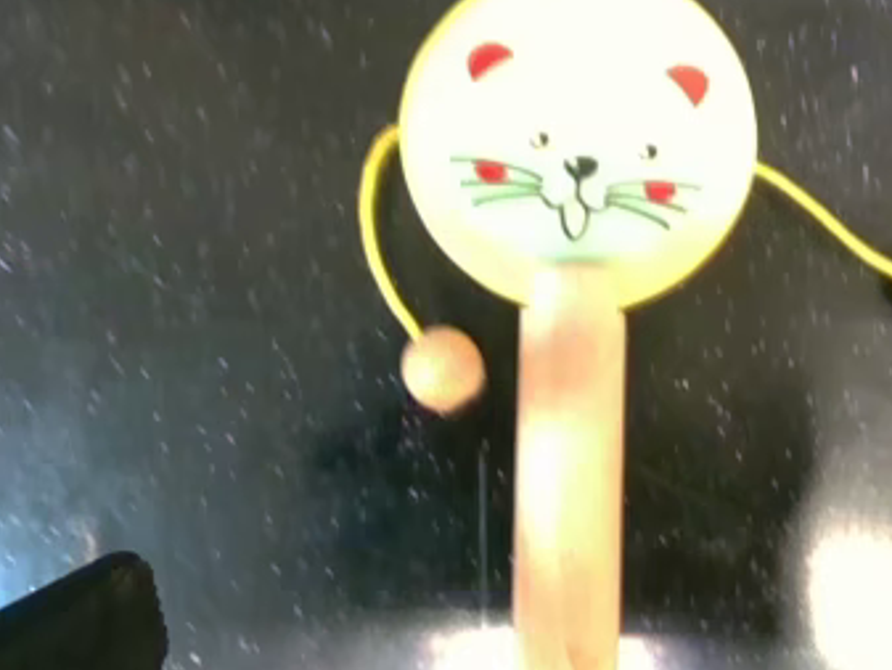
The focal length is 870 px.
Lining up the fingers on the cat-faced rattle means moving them 0.1cm to the left and 3.8cm up.
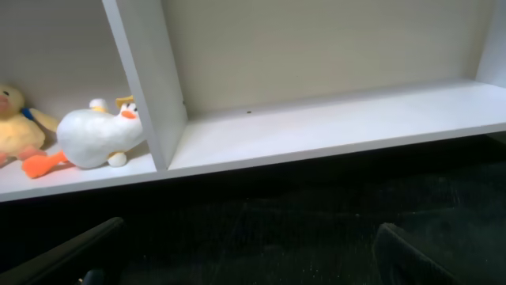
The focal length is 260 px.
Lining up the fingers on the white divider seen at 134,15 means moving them 13.2cm to the left and 6.5cm up.
